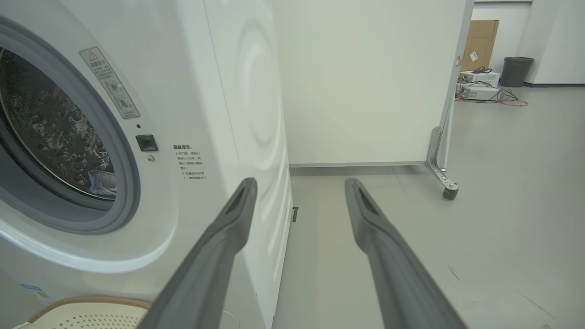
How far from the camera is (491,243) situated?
66.2cm

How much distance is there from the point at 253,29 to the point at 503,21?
149.33 inches

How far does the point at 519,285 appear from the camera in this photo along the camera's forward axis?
538 mm

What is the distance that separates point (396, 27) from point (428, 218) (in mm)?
667

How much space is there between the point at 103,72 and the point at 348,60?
0.776 meters

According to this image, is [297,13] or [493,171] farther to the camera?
[493,171]

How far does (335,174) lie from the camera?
1117mm

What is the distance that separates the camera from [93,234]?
376mm

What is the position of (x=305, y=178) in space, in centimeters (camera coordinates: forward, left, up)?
(111.1, -6.3, 2.0)

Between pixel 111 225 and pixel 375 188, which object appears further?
pixel 375 188

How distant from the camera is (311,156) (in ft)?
3.326

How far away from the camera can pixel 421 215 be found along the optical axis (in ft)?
2.623

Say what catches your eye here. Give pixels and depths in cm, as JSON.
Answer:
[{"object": "wheeled white panel", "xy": [366, 82], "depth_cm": 84.1}, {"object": "cardboard box", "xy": [480, 43], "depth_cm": 262.8}, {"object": "bin", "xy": [517, 71], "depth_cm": 249.0}]

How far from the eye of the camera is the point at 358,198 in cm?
10.1

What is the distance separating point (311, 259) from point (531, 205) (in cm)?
84.3

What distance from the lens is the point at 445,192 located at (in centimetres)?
84.8

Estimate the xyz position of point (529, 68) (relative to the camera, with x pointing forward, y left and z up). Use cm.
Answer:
(247.3, -279.7, 135.1)

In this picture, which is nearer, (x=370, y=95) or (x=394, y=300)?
(x=394, y=300)
